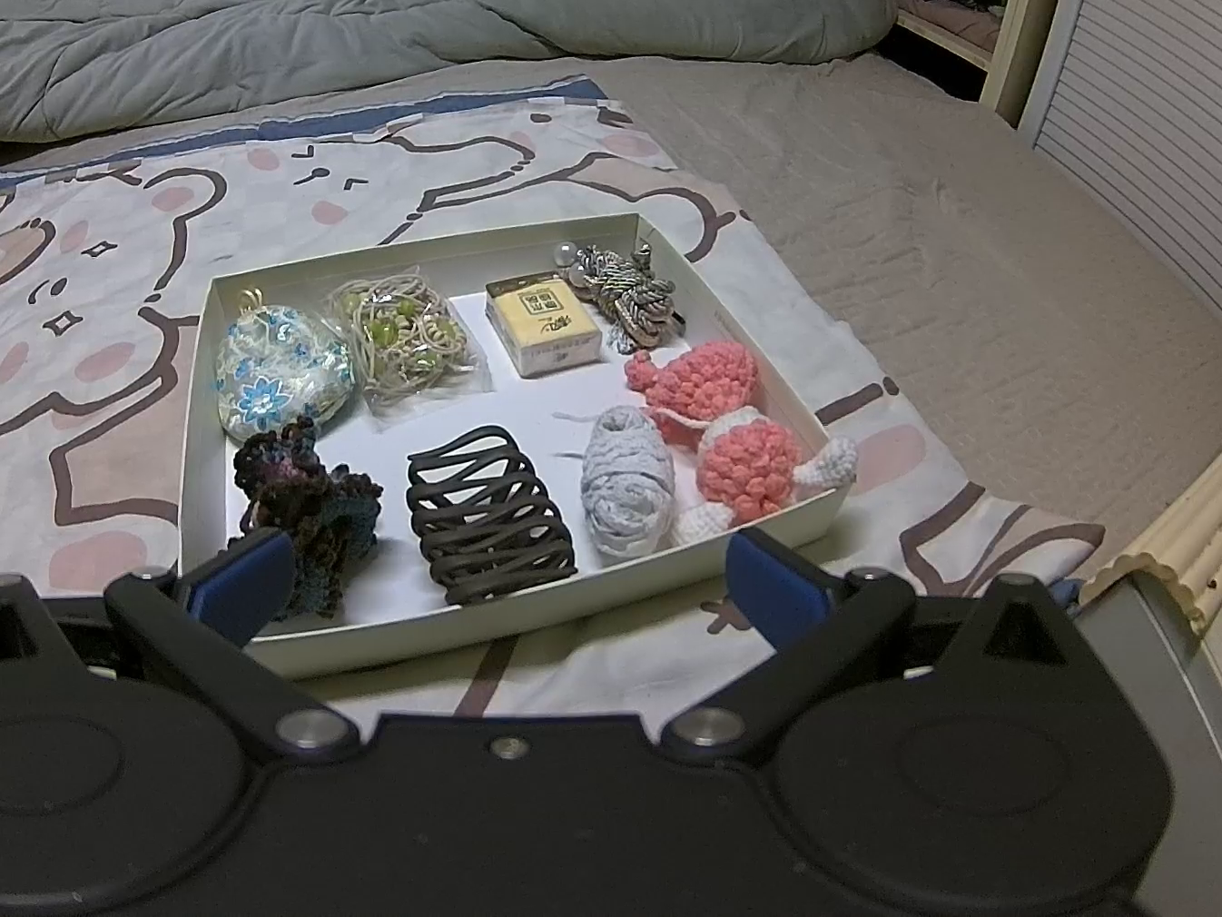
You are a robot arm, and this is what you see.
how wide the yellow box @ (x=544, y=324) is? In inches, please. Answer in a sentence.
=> To fit around the yellow box @ (x=544, y=324), the fingers should spread 2.3 in.
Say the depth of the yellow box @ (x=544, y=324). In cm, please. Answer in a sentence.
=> The yellow box @ (x=544, y=324) lies at roughly 42.0 cm from the camera.
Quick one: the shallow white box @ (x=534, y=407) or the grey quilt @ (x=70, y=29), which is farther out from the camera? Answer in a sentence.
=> As for the grey quilt @ (x=70, y=29) and the shallow white box @ (x=534, y=407), the farther away is the grey quilt.
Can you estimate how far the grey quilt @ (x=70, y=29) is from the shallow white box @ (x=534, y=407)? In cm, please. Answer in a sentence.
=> The vector from the shallow white box @ (x=534, y=407) to the grey quilt @ (x=70, y=29) has a length of 86.2 cm.
